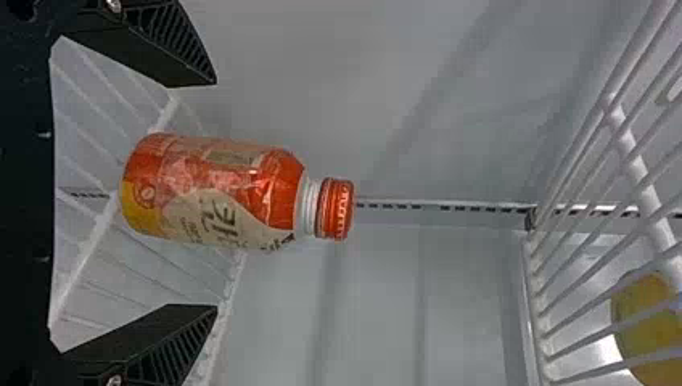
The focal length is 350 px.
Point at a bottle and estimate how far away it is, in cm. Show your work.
Location: (219, 192)
Opposite edges: (123, 181), (352, 207)
Span in the image = √((352 − 123)² + (207 − 181)²) = 230 px
Physical span ≈ 12.7 cm
Depth = focal length × physical span / span in the image = 350 × 12.7 / 230 = 19.3 cm
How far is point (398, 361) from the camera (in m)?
0.309
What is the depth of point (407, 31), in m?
0.197
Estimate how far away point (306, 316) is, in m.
0.339
